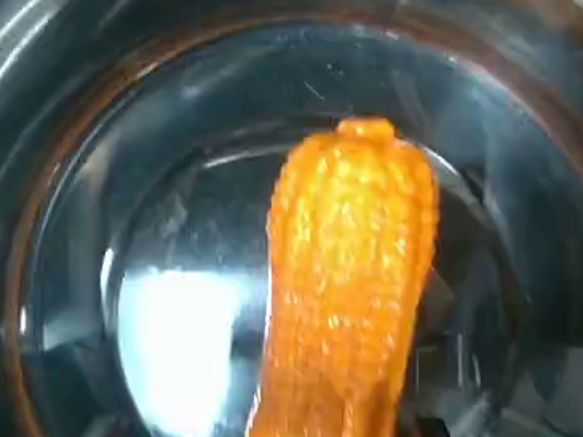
From the lens, the corn at [344, 327] is about 16 cm away.
Pixel [476, 26] has a depth from the camera of 19 cm.
Taking depth into account, pixel [313, 18] and the corn at [344, 327] are 10 cm apart.
Of pixel [507, 169] and pixel [109, 431], the one in front from the camera's view is pixel [109, 431].
The direct distance between pixel [502, 394] and pixel [334, 389] works out to 7 cm.
